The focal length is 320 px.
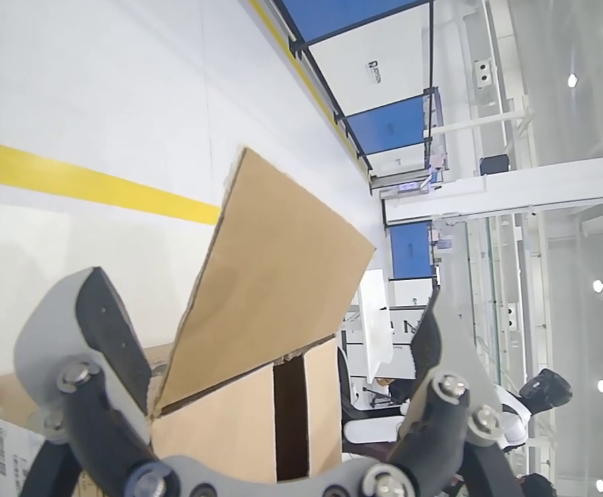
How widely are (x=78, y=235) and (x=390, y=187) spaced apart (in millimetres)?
6251

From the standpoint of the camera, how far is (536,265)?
5.676 meters

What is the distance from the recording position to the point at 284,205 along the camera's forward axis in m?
0.165

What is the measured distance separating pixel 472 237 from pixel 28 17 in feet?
22.407

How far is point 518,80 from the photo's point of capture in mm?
5375

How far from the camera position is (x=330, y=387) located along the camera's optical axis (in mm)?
367

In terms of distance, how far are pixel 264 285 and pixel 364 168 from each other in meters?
5.578

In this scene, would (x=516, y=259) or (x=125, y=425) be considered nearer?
(x=125, y=425)

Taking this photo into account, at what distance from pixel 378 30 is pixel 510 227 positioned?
186.01 inches

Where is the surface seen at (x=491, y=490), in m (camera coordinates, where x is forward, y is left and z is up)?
(0.068, -0.043, -0.055)

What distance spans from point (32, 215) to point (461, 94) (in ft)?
21.335

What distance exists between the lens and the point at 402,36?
278.7 cm

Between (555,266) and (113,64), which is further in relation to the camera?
(555,266)

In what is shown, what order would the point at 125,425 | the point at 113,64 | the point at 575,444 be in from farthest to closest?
the point at 575,444
the point at 113,64
the point at 125,425

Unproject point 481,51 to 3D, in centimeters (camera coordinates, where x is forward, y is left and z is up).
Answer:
(535.6, -284.4, 312.3)

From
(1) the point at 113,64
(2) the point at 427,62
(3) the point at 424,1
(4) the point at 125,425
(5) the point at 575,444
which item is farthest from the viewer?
(5) the point at 575,444

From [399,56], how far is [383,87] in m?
0.452

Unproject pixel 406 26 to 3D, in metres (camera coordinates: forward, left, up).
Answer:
(2.686, -0.827, 1.767)

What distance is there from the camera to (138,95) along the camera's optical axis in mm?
1178

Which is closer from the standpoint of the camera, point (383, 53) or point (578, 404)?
point (383, 53)

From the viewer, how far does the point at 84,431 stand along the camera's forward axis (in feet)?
0.188

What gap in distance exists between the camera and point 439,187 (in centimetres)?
585.8

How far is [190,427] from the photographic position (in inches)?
5.62
